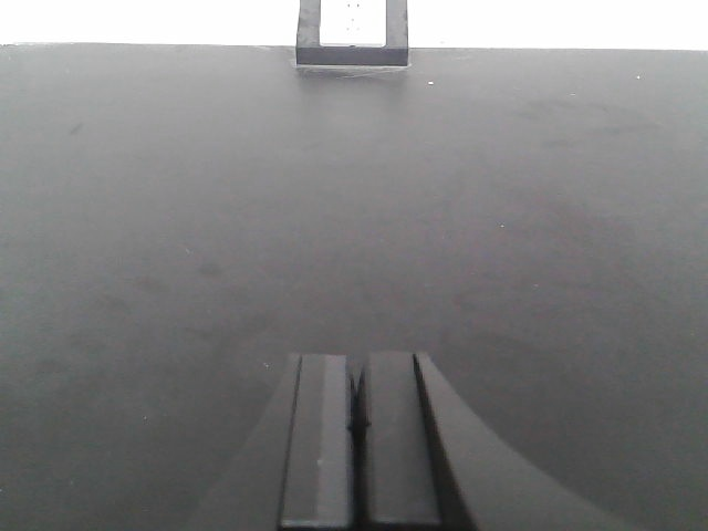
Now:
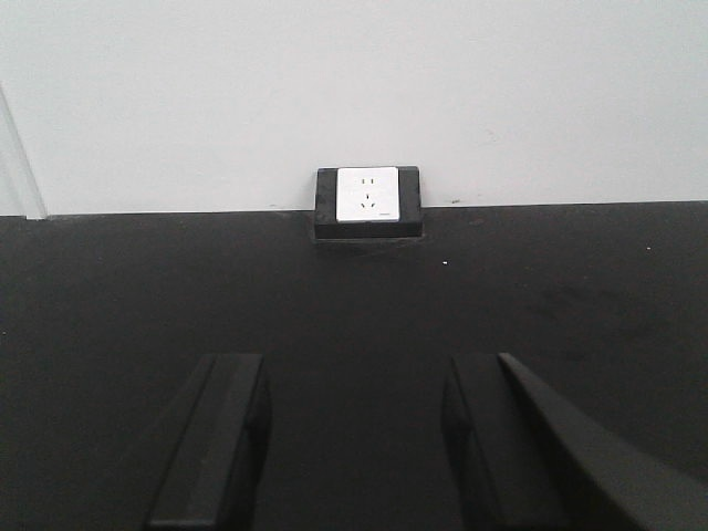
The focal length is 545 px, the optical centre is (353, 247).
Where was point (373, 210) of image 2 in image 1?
[358, 34]
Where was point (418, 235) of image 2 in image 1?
[404, 64]
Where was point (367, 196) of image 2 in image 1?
[353, 20]
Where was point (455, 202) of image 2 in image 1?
[443, 43]
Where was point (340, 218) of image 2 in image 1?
[323, 41]
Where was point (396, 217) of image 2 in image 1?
[382, 42]
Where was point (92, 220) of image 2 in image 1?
[59, 45]
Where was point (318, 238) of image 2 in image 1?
[299, 63]
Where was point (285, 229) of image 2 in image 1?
[265, 57]
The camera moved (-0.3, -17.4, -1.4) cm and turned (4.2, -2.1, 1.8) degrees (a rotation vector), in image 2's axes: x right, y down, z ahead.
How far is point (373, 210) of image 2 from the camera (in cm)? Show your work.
Match in image 1: (358, 34)
Lens distortion: small
Corrected for the turn = (358, 34) rotated by (-4.2, 2.1, -1.8) degrees = (372, 78)
Shift in y = 78 - 210 = -132 px
Pixels from centre = 78 - 247 = -169 px
Depth = (focal length · move down - pixels from centre · move ahead) / shift = (545 · (-17.4) - (-169) · (-1.4)) / (-132) = (-9483 - 236.6) / (-132) = -9719.6 / (-132) = 73.6 cm
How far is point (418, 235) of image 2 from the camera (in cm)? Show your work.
Match in image 1: (404, 64)
Lens distortion: small
Corrected for the turn = (404, 64) rotated by (-4.2, 2.1, -1.8) degrees = (418, 105)
Shift in y = 105 - 235 = -130 px
Pixels from centre = 105 - 247 = -142 px
Depth = (focal length · move down - pixels from centre · move ahead) / shift = (545 · (-17.4) - (-142) · (-1.4)) / (-130) = (-9483 - 198.8) / (-130) = -9681.8 / (-130) = 74.5 cm
